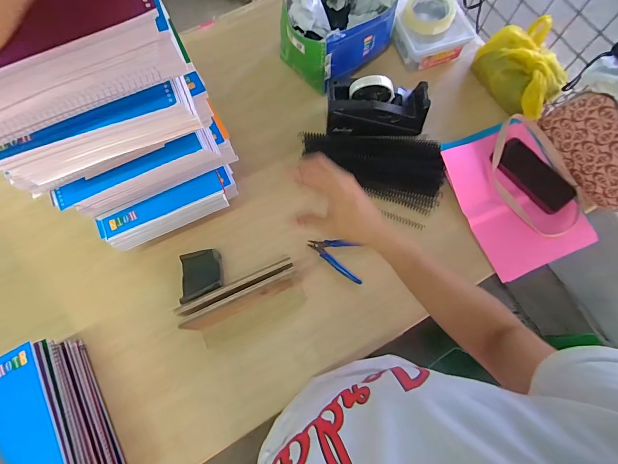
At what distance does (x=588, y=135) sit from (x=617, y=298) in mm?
490

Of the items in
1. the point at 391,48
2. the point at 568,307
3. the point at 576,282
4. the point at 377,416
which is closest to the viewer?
the point at 377,416

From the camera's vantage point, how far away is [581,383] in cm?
25.3

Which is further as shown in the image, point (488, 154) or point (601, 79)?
point (488, 154)

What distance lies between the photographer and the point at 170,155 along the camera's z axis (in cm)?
48.1

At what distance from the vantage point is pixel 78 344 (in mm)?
608

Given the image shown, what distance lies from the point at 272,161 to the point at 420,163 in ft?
1.024

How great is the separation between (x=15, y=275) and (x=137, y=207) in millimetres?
276

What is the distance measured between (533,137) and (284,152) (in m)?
0.543

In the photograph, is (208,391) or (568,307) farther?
(568,307)

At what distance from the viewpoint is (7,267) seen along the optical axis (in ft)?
2.003

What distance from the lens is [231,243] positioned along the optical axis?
67.1cm

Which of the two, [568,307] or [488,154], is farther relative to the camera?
[568,307]

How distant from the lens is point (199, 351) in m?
0.606

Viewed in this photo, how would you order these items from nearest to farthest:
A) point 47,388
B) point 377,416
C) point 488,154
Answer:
point 377,416, point 47,388, point 488,154

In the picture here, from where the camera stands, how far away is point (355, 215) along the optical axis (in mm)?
389

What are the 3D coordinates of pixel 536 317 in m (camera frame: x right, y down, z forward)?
(0.818, 0.305, 1.224)

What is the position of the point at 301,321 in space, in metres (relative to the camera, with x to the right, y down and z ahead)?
(-0.014, 0.170, 0.647)

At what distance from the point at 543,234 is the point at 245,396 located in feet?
2.124

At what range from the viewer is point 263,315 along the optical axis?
0.637 metres

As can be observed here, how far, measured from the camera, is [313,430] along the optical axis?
0.280m

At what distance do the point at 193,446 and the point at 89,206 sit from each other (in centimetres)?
42.4

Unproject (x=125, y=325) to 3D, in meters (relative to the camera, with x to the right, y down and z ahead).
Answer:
(-0.336, 0.170, 0.622)
